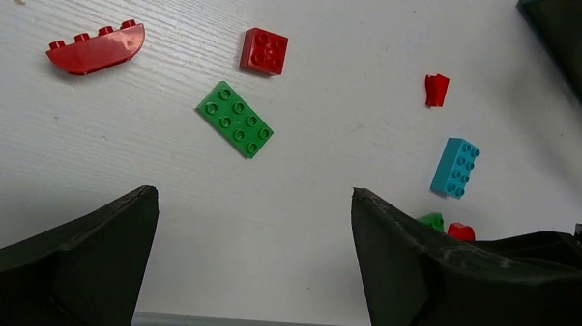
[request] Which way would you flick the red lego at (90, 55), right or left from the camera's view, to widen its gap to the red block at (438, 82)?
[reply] Left.
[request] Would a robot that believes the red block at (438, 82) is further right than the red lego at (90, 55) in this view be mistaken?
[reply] No.
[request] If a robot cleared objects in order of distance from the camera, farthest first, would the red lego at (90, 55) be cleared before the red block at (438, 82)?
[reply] No.
